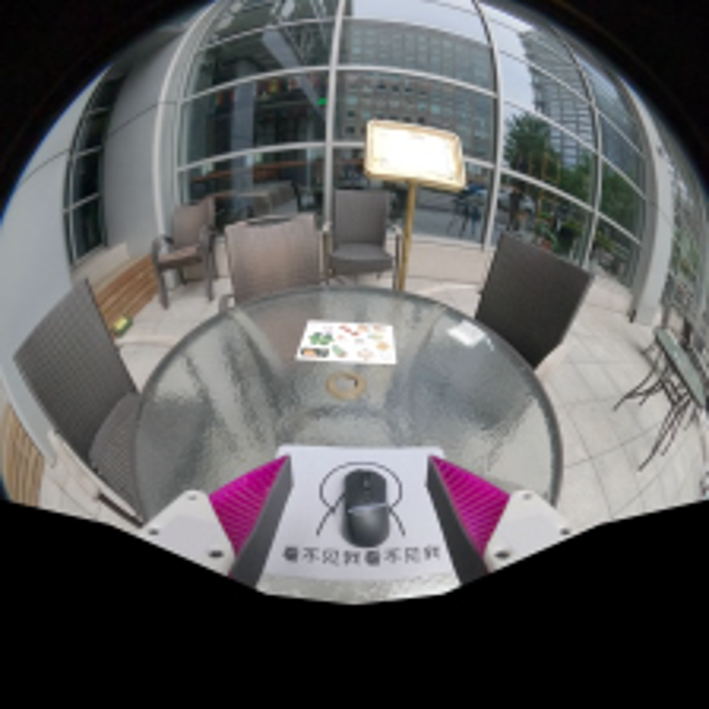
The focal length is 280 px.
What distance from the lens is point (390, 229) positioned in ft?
9.097

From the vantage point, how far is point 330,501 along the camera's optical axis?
0.348 metres

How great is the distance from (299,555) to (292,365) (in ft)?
1.257

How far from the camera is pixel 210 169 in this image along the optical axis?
2358 mm

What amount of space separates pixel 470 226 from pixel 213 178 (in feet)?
10.519

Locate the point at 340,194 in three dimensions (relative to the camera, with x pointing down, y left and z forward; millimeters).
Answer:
(-1444, 135, 2224)

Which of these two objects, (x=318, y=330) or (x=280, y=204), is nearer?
(x=318, y=330)

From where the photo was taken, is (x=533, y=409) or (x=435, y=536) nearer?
(x=435, y=536)

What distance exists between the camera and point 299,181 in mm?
2610

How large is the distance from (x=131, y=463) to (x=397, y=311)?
75.0 centimetres

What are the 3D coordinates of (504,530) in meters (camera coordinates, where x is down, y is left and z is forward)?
(0.061, -0.052, 0.070)

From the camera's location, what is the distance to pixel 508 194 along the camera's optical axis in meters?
2.591

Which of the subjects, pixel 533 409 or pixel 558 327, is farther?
pixel 558 327

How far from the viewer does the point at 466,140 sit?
209.2cm

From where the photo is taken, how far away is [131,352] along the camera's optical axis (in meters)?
1.720

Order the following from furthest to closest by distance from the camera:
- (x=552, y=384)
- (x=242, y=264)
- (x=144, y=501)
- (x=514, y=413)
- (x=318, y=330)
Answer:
(x=552, y=384) > (x=242, y=264) > (x=318, y=330) > (x=514, y=413) > (x=144, y=501)

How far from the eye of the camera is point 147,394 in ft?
1.572

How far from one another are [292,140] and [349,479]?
328.7cm

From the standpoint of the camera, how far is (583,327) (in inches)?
93.73

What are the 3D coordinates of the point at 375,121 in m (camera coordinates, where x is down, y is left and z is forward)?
(-1.019, -0.088, 0.888)

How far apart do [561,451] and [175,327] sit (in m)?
2.608

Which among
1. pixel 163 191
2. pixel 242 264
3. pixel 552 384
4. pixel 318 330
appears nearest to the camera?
pixel 318 330

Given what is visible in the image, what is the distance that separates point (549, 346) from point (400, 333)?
825mm
